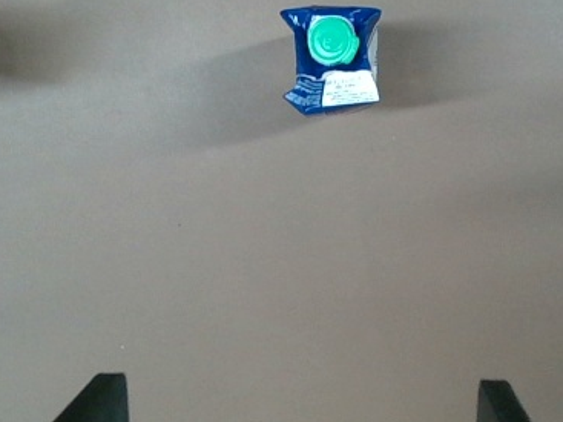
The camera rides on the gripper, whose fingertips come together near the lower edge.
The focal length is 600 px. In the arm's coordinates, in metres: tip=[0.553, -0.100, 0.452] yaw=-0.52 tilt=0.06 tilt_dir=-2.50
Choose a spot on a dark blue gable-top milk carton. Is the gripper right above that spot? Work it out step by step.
Dark blue gable-top milk carton: pixel (333, 36)
Spot straight below the gripper: (340, 187)
Error right in the picture ≈ 0.002 m
Error up in the picture ≈ 0.129 m
Picture right, in the arm's axes = (cos(yaw), sin(yaw)) = (cos(-0.52), sin(-0.52)) = (0.868, -0.497)
Picture up, in the arm's axes = (-sin(yaw), cos(yaw)) = (0.497, 0.868)
Move = error right * picture right + error up * picture up = 0.002 * (0.868, -0.497) + 0.129 * (0.497, 0.868) = (0.066, 0.111) m
Target = tip + move = (0.553, -0.100) + (0.066, 0.111) = (0.619, 0.011) m
Distance to move = sqrt(0.066^2 + 0.111^2) = 0.129 m
Lined up (within 0.02 m)? 0.129 >= 0.02, so no
